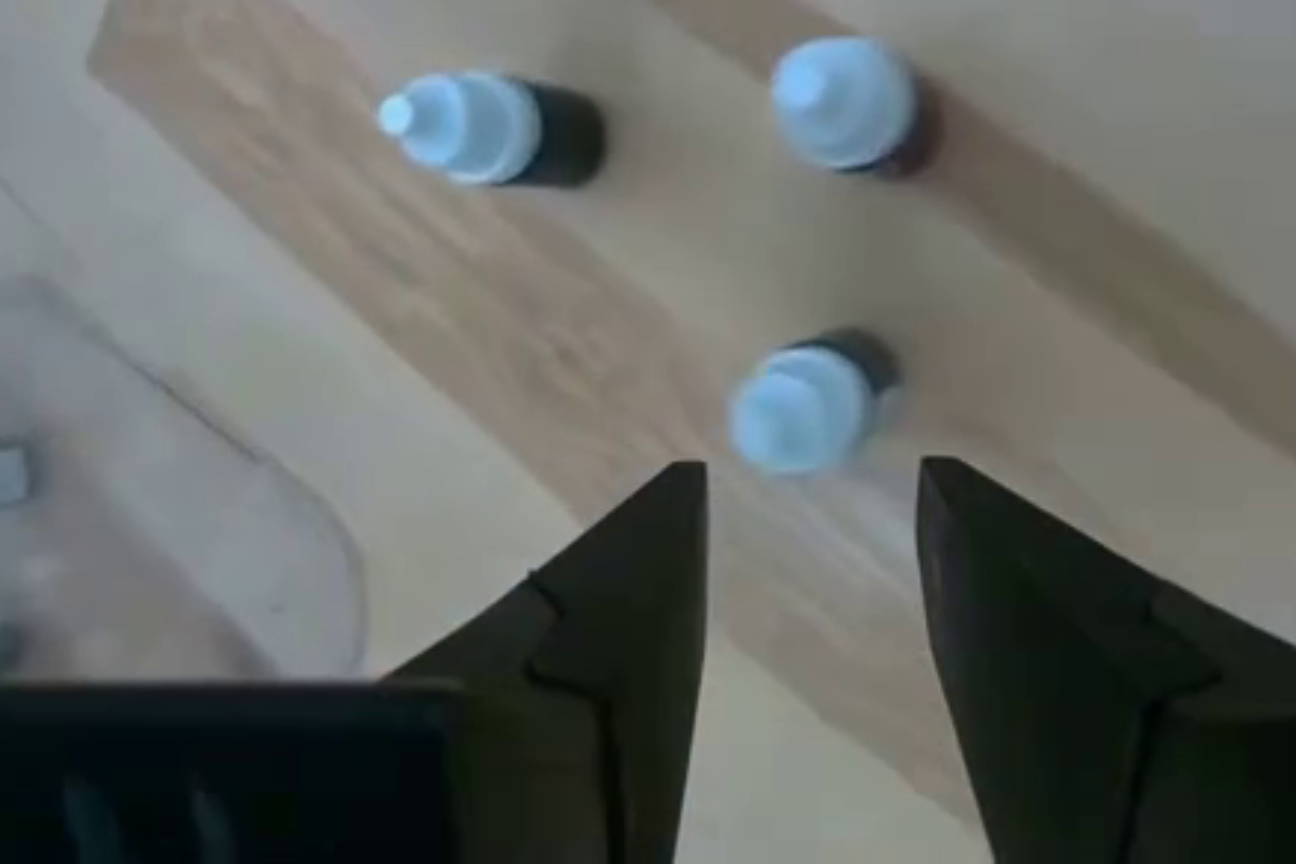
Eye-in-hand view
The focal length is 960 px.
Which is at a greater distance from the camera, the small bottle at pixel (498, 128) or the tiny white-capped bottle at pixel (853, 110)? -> The small bottle is more distant.
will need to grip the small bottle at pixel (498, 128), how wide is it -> Just about 0.018 metres.
